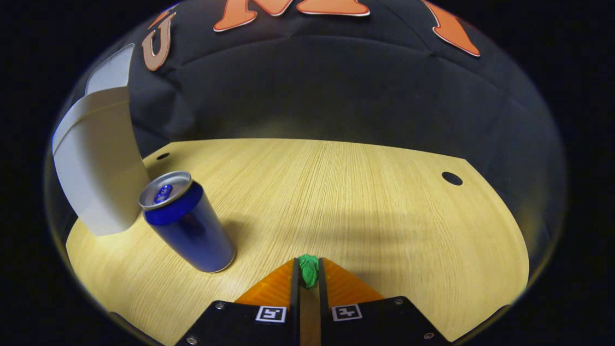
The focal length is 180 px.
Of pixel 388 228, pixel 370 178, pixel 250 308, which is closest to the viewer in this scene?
pixel 250 308

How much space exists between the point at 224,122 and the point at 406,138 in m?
0.472

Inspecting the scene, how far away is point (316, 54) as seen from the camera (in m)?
0.276

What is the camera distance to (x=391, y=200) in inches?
8.90

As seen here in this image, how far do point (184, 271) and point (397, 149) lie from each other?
0.468 meters

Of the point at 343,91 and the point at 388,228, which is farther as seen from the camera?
the point at 343,91

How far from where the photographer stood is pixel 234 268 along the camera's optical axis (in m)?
0.138

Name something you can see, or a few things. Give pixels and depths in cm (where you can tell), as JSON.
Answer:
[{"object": "green crumpled paper", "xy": [309, 268], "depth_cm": 12.1}, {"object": "blue pop can", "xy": [188, 221], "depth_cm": 9.3}, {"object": "wooden desktop", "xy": [367, 203], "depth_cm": 22.4}, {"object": "grey garbage bin", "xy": [94, 165]}]

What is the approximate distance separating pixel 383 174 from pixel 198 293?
1.071 ft

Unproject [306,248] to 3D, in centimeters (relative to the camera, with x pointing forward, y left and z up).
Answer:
(16.3, 0.0, -8.7)

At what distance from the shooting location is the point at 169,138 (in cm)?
49.4

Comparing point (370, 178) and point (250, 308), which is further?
point (370, 178)

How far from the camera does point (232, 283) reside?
12.2 cm

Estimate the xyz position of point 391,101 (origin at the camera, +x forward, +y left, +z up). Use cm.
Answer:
(31.2, -17.7, 17.4)

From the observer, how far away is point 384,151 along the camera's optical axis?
0.369m

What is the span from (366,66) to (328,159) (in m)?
0.234

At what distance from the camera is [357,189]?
251 mm

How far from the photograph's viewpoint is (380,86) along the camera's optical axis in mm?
296
